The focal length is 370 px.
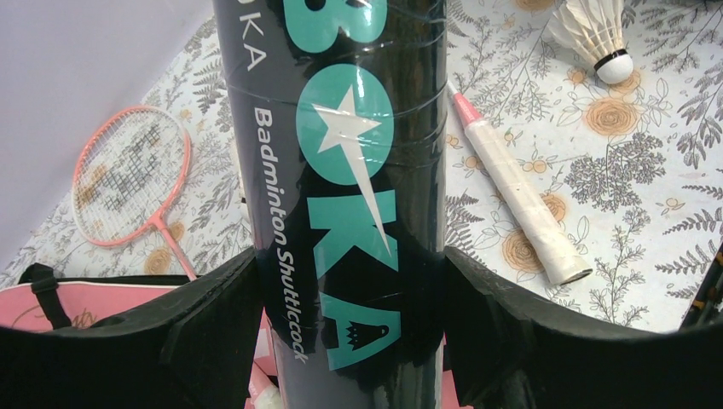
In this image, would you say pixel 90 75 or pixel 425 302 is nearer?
pixel 425 302

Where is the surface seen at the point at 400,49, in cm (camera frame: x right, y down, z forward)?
(0.9, -3.8, 8.7)

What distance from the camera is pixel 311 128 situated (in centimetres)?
9.0

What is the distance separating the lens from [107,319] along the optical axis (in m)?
0.07

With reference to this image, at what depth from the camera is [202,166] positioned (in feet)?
1.56

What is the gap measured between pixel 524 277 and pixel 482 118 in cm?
15.0

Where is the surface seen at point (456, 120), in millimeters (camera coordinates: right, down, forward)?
(97, -91, 379)

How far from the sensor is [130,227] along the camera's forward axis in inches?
18.76

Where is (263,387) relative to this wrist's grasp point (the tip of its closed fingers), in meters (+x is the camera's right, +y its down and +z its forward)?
(-0.084, 0.135, 0.165)

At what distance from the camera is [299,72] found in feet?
0.28

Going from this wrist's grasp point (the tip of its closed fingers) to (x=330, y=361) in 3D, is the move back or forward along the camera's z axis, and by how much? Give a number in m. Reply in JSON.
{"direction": "back", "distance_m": 0.038}

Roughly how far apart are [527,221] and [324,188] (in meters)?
0.25

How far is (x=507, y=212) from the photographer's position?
12.95 inches

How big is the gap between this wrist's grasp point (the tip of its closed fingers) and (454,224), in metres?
0.21

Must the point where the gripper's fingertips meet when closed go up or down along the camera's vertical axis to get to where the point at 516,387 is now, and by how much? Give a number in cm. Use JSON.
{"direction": "down", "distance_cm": 1.6}

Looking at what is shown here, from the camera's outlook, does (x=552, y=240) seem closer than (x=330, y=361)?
No

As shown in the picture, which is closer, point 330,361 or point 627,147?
point 330,361

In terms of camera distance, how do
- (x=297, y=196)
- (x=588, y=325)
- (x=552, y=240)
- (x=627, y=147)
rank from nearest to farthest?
(x=588, y=325) → (x=297, y=196) → (x=552, y=240) → (x=627, y=147)

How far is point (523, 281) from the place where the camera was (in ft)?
1.00

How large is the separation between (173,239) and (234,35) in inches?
15.72

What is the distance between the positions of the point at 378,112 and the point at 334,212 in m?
0.03

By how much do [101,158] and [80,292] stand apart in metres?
0.22

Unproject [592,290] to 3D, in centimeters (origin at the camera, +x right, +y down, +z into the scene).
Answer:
(18.1, 6.5, 28.7)

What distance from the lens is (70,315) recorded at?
42.8 centimetres

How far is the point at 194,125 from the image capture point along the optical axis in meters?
0.51

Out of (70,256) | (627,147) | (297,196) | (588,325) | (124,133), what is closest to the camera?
(588,325)

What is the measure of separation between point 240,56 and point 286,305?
7.0 centimetres
